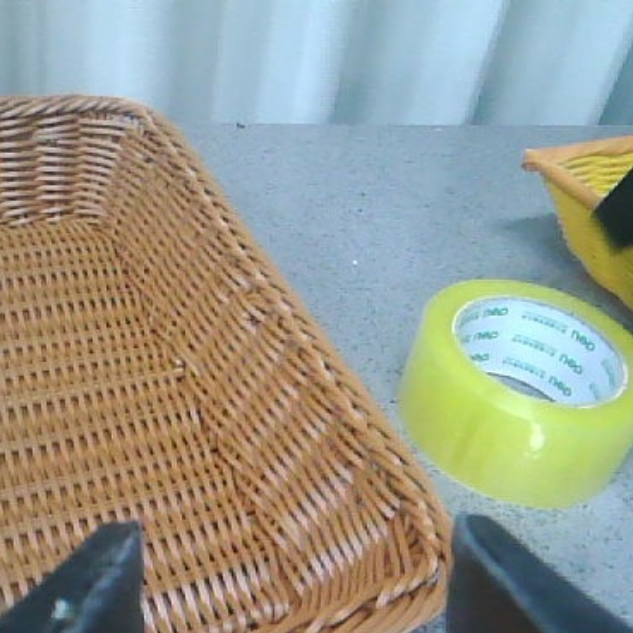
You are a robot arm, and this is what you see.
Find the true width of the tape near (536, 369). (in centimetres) approximately 10.0 centimetres
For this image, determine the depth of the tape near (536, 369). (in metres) approximately 0.433 metres
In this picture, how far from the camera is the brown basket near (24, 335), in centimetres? approximately 37.3 centimetres
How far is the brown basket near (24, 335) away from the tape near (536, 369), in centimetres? approximately 25.0 centimetres
